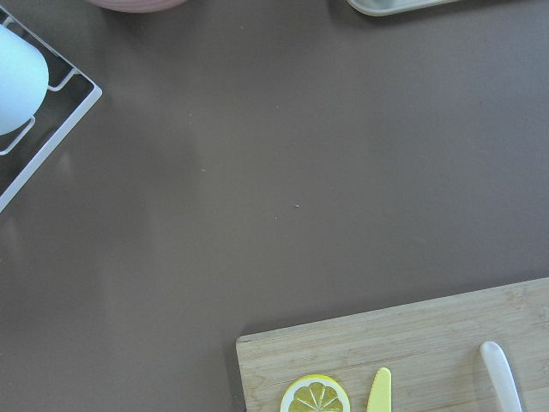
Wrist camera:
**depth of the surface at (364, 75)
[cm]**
Looks like 37 centimetres.

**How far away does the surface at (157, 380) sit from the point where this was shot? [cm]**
It's 35 centimetres away.

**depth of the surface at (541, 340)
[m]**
The surface at (541, 340) sits about 0.34 metres away.

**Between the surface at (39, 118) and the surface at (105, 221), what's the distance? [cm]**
Best guess: 11 centimetres.

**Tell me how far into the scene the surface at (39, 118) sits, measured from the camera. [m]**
Depth: 0.36 metres.

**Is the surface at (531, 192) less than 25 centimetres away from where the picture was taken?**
no

